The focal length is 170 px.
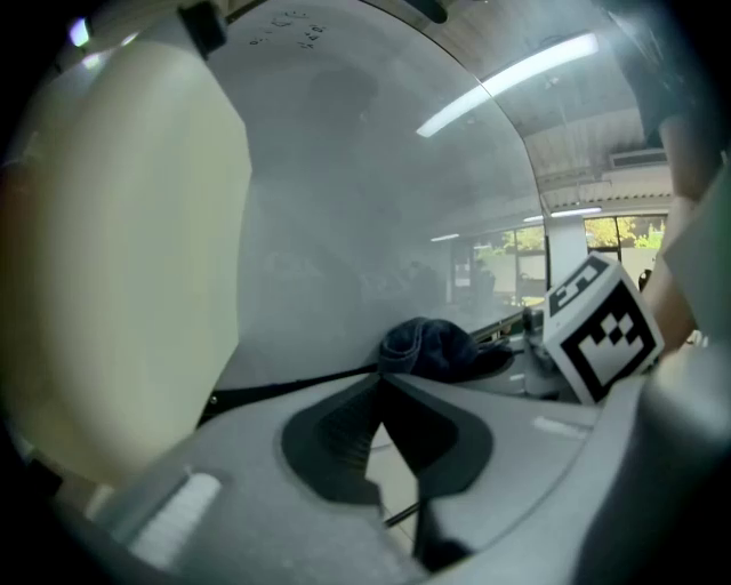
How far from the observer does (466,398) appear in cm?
6.9

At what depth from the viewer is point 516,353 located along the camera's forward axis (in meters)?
0.139

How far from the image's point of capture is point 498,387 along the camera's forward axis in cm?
11.9

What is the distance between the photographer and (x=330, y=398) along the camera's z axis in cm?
7.6

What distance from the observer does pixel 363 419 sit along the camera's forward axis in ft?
0.287

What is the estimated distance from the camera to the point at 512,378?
0.385ft

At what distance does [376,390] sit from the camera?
0.097m
